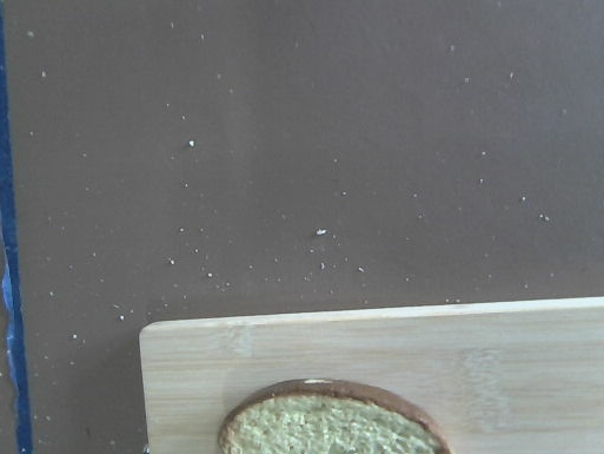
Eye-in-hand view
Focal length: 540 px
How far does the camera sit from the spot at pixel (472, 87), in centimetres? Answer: 25.8 cm
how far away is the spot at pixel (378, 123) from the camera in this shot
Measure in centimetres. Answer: 26.6 cm
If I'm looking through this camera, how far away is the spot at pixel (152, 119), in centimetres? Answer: 28.4 cm
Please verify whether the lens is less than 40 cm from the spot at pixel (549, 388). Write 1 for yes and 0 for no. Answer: 1
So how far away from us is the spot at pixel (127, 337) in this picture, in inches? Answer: 11.6 in
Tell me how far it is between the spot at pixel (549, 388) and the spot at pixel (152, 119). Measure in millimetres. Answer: 231 mm
